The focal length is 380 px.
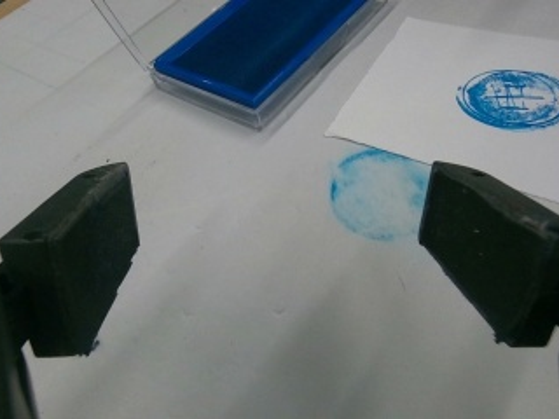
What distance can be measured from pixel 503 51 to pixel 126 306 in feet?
0.744

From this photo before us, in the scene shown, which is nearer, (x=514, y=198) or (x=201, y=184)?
(x=514, y=198)

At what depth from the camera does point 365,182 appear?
17.1cm

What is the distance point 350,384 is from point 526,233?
0.256 feet

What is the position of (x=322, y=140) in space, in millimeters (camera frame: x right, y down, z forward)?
(21, -34, 190)

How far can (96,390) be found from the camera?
134mm

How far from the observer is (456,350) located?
12.7cm

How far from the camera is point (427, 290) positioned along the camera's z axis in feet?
0.458

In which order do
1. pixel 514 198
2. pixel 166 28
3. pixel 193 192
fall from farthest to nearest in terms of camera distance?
pixel 166 28
pixel 193 192
pixel 514 198

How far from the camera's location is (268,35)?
226 mm

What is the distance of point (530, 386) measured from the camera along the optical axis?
0.388 feet

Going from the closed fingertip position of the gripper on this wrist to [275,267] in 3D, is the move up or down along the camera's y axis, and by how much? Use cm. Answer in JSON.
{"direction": "down", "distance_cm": 2.8}

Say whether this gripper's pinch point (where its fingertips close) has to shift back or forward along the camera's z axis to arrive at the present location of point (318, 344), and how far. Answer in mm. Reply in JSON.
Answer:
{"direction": "forward", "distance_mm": 26}

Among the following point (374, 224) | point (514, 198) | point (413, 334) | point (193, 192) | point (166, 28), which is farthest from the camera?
point (166, 28)

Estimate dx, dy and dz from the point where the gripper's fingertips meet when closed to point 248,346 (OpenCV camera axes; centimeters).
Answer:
(-1.0, 5.4, 2.9)

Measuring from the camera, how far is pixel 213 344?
5.45 inches

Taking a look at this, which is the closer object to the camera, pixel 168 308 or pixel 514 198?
pixel 514 198

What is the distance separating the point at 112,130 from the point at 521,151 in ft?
0.693

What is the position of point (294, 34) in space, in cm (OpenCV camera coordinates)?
(0.8, -10.3, 22.3)

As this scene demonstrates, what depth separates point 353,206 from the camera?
165mm

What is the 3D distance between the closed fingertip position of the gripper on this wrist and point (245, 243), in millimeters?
59

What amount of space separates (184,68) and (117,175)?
146mm

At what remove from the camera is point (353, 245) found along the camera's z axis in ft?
0.505

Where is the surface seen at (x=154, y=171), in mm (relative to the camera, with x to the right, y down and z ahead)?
(-65, -20, 194)

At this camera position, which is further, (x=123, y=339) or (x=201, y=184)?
(x=201, y=184)

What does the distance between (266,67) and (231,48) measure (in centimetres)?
3.3
